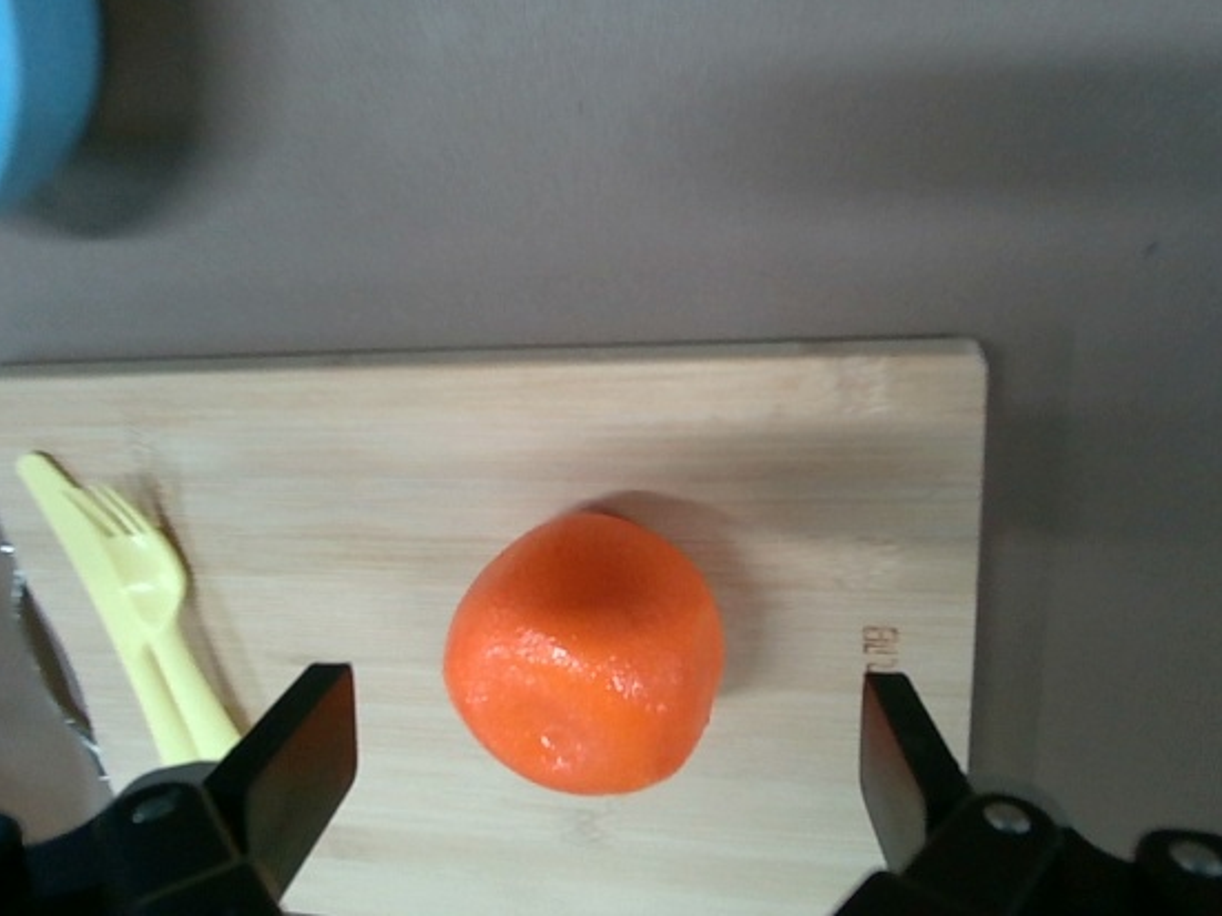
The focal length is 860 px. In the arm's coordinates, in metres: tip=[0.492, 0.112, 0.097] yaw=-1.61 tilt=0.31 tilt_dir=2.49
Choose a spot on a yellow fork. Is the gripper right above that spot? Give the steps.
Yellow fork: pixel (136, 584)
Going straight down, the gripper lands at: (685, 500)
Error right in the picture ≈ -0.189 m
Error up in the picture ≈ -0.041 m
Picture right, in the arm's axes = (cos(yaw), sin(yaw)) = (cos(-1.61), sin(-1.61)) = (-0.039, -0.999)
Picture up, in the arm's axes = (-sin(yaw), cos(yaw)) = (0.999, -0.039)
Move = error right × picture right + error up × picture up = -0.189 × (-0.039, -0.999) + (-0.041) × (0.999, -0.039) = (-0.034, 0.190) m
Goal = tip + move = (0.492, 0.112) + (-0.034, 0.190) = (0.458, 0.302) m
Distance to move = √((-0.034)² + 0.190²) = 0.193 m
Lined up (within 0.02 m)? 0.193 ≥ 0.02, so no
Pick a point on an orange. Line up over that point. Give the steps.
Orange: pixel (584, 650)
Going straight down, the gripper lands at: (685, 500)
Error right in the picture ≈ -0.015 m
Error up in the picture ≈ -0.014 m
Picture right, in the arm's axes = (cos(yaw), sin(yaw)) = (cos(-1.61), sin(-1.61)) = (-0.039, -0.999)
Picture up, in the arm's axes = (-sin(yaw), cos(yaw)) = (0.999, -0.039)
Move = error right × picture right + error up × picture up = -0.015 × (-0.039, -0.999) + (-0.014) × (0.999, -0.039) = (-0.013, 0.016) m
Goal = tip + move = (0.492, 0.112) + (-0.013, 0.016) = (0.479, 0.128) m
Distance to move = √((-0.013)² + 0.016²) = 0.021 m
Lined up before the move (within 0.02 m)? 0.021 ≥ 0.02, so no
